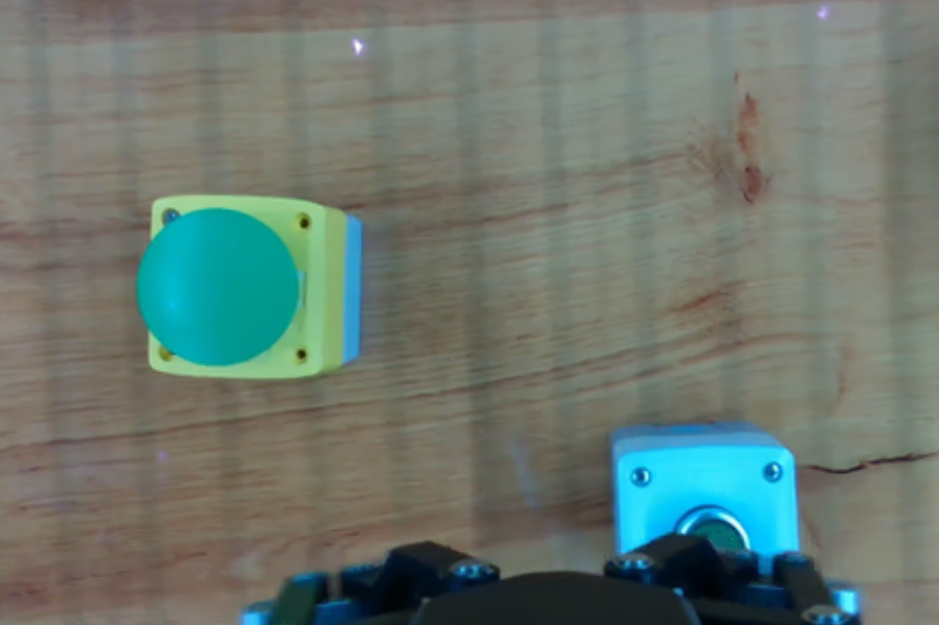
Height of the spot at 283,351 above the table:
0.069 metres
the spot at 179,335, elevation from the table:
0.090 metres
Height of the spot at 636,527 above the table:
0.073 metres
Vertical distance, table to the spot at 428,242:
0.000 metres
